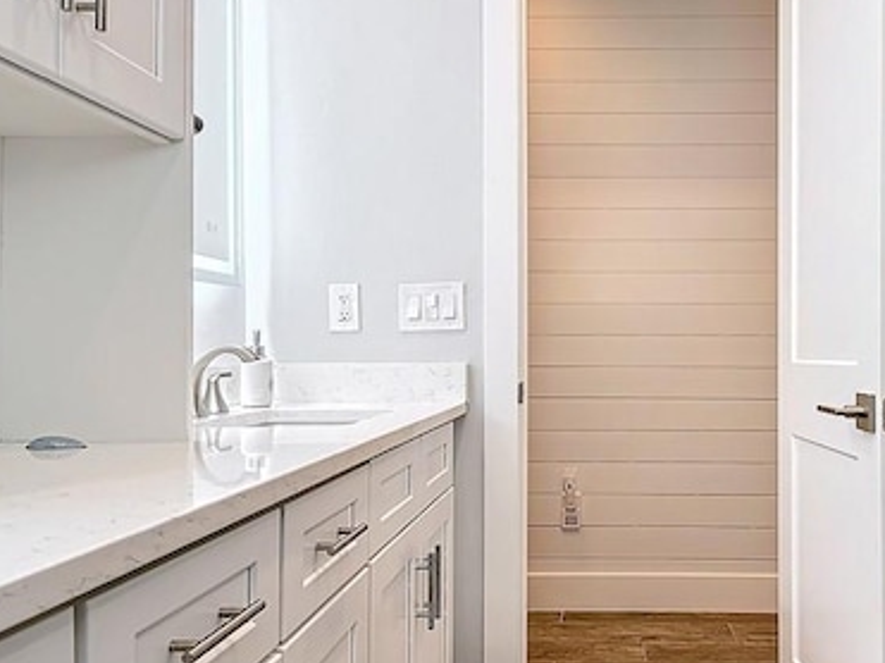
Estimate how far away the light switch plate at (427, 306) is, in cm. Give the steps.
Opposite edges: (398, 307), (465, 307)
Physical size ~ 17.0 cm
Size in the image = 465 - 398 = 67 px
Focal length ~ 1100 px
Depth = focal length * physical size / size in the image = 1100 * 17.0 / 67 = 279.1 cm
